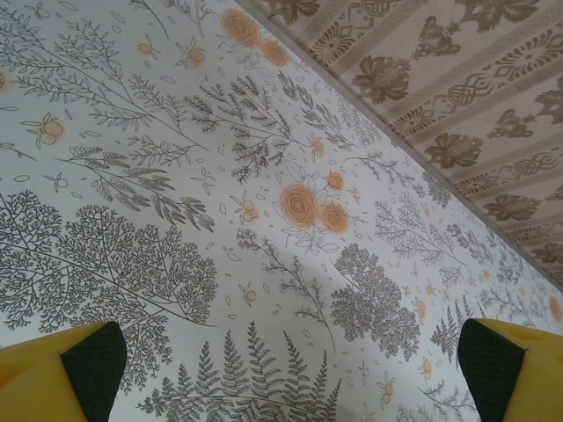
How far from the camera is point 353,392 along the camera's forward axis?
11.43 inches

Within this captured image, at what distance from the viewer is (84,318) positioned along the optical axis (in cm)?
20.1

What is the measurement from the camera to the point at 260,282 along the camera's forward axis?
270 millimetres

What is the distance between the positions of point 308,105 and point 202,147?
133mm

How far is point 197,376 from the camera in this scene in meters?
0.226

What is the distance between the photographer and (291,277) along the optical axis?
0.287 meters

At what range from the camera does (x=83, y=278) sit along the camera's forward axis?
206 mm

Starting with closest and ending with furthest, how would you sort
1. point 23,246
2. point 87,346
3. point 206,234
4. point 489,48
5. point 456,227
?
point 87,346 → point 23,246 → point 206,234 → point 489,48 → point 456,227

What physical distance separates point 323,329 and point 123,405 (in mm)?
157

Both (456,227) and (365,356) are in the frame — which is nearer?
(365,356)

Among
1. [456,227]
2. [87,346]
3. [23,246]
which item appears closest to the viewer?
[87,346]

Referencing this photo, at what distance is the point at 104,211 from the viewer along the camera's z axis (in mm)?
222

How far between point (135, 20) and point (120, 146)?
0.111m

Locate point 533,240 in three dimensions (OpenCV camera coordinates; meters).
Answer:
(0.398, 0.046, 0.541)

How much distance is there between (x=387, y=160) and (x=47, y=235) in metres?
0.337

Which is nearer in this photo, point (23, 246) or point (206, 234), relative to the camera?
point (23, 246)

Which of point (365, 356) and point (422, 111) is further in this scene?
point (422, 111)

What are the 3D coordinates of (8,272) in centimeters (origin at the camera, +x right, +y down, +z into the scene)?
(-15.3, 3.4, 18.8)

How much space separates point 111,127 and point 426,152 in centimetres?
39.0

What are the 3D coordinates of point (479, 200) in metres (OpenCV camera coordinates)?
(0.292, -0.016, 0.509)

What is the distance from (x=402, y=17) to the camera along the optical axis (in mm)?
337

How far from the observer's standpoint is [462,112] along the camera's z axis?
0.402m

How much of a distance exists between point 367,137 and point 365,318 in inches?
7.83
